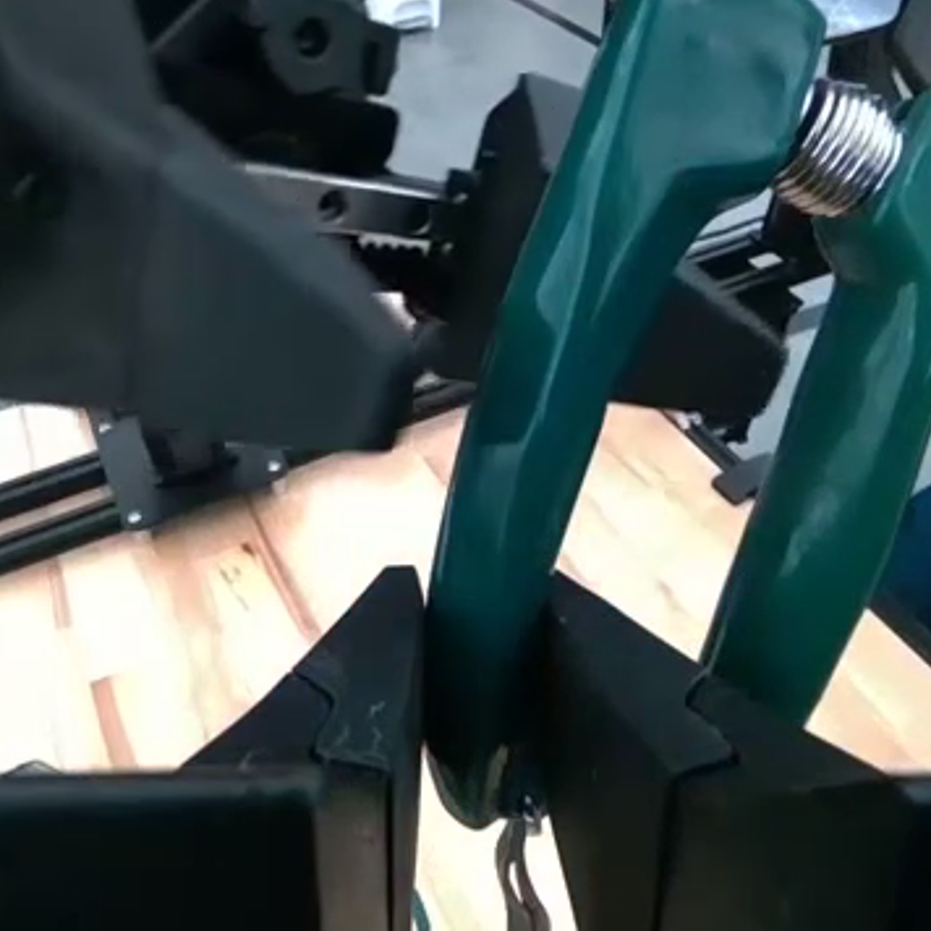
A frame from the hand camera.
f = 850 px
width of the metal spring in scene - 1 cm.
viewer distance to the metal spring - 8 cm.
